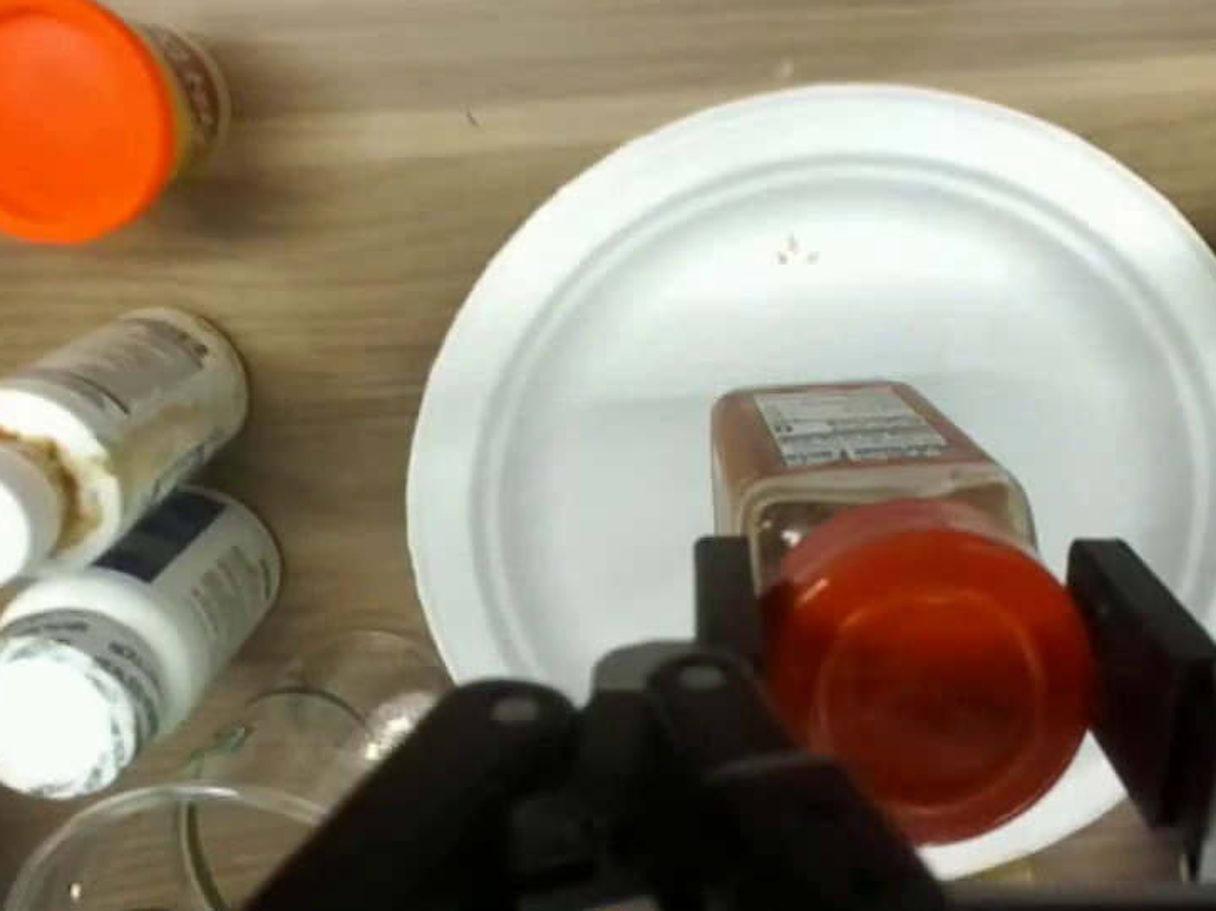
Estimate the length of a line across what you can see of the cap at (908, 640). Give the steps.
Actual size ≈ 4.3 cm
Edges: (798, 544), (1061, 774)
Apparent size = √((1061 − 798)² + (774 − 544)²) = 349 px
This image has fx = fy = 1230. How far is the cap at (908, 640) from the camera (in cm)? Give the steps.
Depth = focal length × actual size / apparent size = 1230 × 4.3 / 349 = 15.2 cm
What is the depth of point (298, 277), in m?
0.311
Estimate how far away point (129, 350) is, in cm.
27.9
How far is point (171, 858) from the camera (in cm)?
30.0
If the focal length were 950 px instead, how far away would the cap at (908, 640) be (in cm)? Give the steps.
Depth = focal length × actual size / apparent size = 950 × 4.3 / 349 = 11.7 cm
